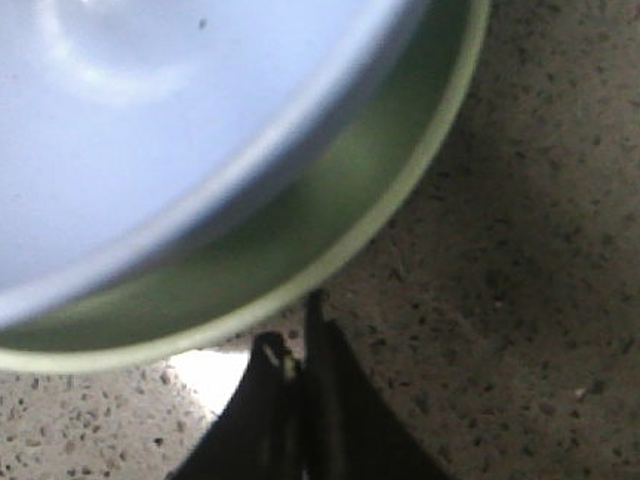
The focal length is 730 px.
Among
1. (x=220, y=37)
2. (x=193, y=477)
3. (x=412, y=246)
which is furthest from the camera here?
(x=412, y=246)

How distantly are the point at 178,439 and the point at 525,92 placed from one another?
109 millimetres

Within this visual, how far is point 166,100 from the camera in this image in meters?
0.145

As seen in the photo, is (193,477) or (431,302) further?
(431,302)

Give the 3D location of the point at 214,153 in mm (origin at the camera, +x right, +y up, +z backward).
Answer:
(-19, 16, -129)

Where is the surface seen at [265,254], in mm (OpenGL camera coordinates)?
(-10, -2, -130)

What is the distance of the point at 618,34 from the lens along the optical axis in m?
0.166

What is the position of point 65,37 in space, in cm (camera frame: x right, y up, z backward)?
(-5.5, 4.4, -15.3)

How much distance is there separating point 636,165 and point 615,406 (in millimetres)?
51

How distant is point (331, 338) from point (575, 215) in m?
0.077

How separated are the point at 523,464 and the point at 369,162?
0.073 meters

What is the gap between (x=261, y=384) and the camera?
3.75 inches

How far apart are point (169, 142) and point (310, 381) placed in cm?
6.1

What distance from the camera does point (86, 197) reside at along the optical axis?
0.129 metres

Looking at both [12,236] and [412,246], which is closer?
[12,236]

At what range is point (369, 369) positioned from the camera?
0.160m

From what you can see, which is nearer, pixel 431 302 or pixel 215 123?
pixel 215 123

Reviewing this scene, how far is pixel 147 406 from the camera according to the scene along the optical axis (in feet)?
0.535

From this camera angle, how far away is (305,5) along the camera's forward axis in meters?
0.126

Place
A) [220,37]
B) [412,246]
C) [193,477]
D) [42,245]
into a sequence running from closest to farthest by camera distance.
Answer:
[193,477] → [42,245] → [220,37] → [412,246]

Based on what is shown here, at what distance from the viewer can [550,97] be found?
165 mm

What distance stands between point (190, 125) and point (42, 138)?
0.030 m

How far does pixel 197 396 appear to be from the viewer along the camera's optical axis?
162 mm
